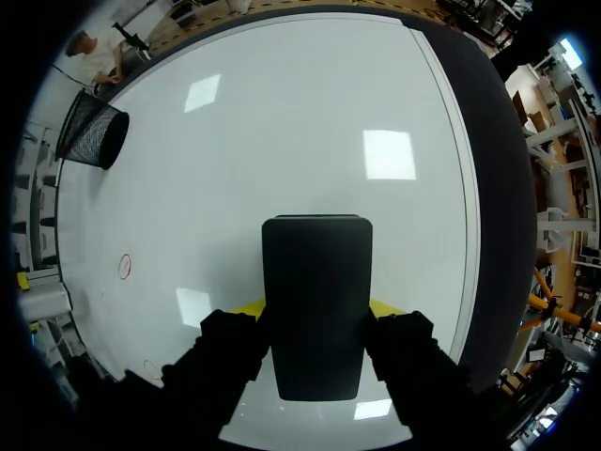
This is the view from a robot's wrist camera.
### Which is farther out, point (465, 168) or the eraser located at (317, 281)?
point (465, 168)

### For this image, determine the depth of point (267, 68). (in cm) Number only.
13.0

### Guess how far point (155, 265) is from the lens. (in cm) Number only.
13.8

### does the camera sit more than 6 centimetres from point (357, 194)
Yes.

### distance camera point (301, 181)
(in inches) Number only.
5.1

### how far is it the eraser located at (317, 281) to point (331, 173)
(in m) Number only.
0.075

